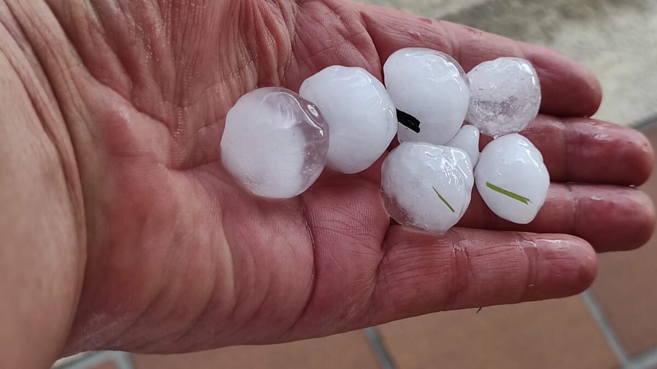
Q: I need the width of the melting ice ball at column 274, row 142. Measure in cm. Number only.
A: 3
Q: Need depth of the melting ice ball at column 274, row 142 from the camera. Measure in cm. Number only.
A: 24
